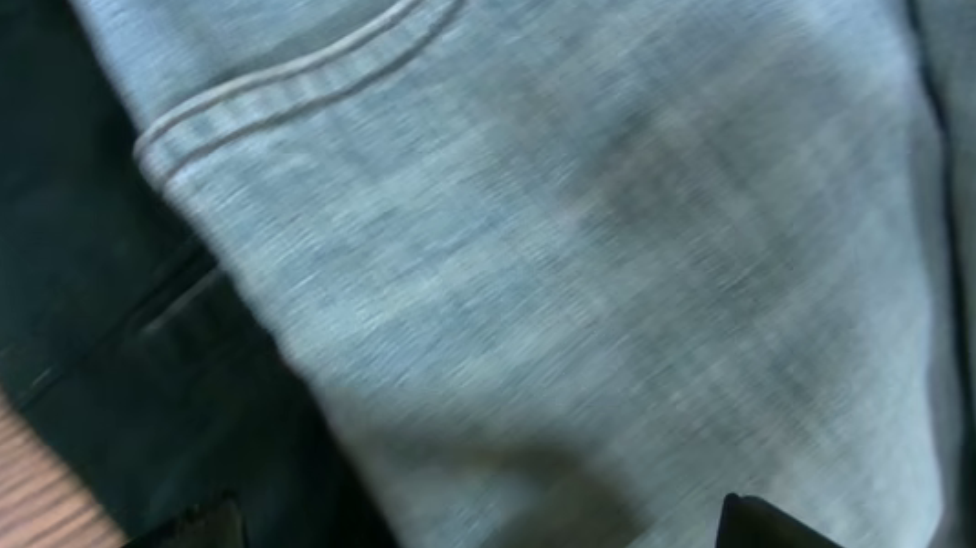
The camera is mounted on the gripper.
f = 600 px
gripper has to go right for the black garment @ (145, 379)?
no
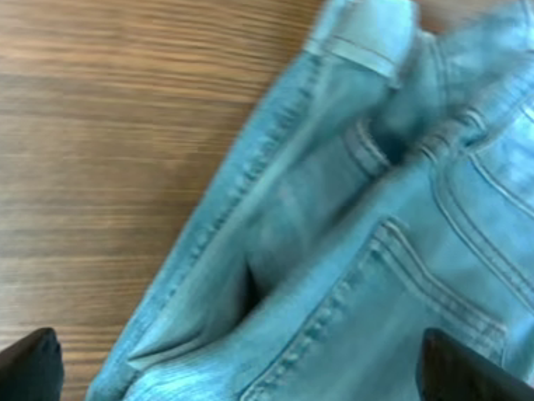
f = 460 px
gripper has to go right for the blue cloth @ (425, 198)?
yes
